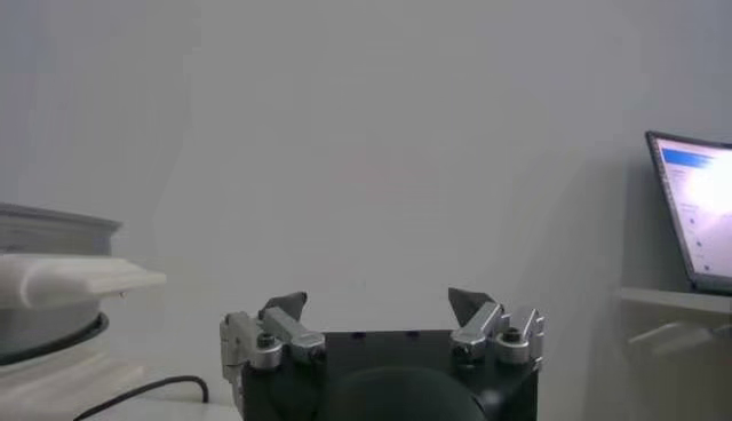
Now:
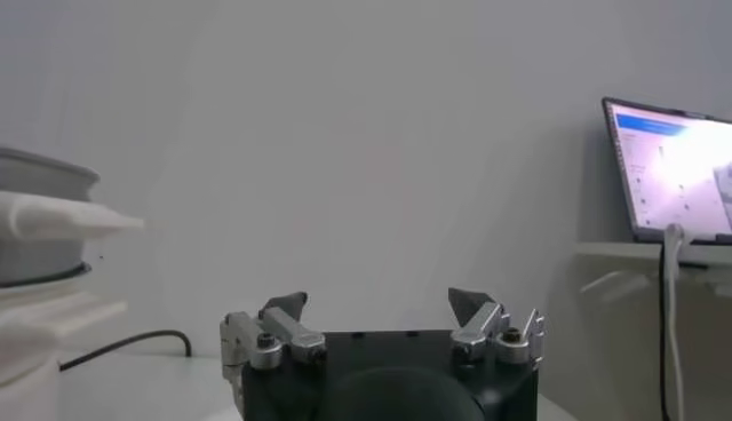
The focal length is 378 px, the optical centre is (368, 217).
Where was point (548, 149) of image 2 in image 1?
[587, 186]
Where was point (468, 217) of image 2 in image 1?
[503, 259]
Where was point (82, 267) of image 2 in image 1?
[99, 320]
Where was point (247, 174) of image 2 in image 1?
[273, 212]
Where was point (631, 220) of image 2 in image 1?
[687, 265]
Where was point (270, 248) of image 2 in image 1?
[294, 289]
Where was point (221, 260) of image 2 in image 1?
[243, 301]
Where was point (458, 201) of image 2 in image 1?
[492, 241]
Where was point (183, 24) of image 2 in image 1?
[214, 62]
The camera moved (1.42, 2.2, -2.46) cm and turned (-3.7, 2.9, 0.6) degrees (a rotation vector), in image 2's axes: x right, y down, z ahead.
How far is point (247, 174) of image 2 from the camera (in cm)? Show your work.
Same point in image 1: (273, 212)
Lens distortion: small
With the camera's turn undone = (273, 212) rotated by (3.7, -2.9, -0.6) degrees = (252, 188)
Parallax in y = 188 − 174 = 14 px
Pixels from centre = 188 − 217 = -29 px
Depth = (focal length × move down − pixels from centre × move ahead) ÷ parallax = (378 × 2.2 − (-29) × (-2.46)) ÷ 14 = (831.6 − 71.34) ÷ 14 = 760.26 ÷ 14 = 54.3 cm
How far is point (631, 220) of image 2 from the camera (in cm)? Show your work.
Same point in image 1: (687, 265)
Lens distortion: small
With the camera's turn undone = (687, 265) rotated by (3.7, -2.9, -0.6) degrees = (654, 236)
Parallax in x = 654 − 631 = 23 px
Pixels from centre = 654 − 368 = 286 px
Depth = (focal length × move right − pixels from centre × move ahead) ÷ parallax = (378 × 1.42 − 286 × (-2.46)) ÷ 23 = (536.76 − (-703.56)) ÷ 23 = 1240.32 ÷ 23 = 53.9 cm
